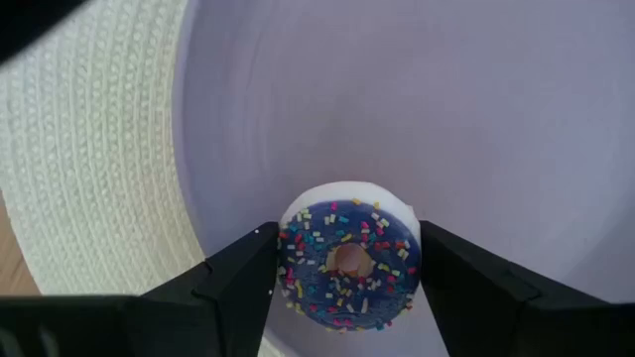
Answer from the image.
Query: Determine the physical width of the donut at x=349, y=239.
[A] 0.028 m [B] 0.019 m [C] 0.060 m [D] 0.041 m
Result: D
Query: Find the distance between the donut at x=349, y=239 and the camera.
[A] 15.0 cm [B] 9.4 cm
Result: B
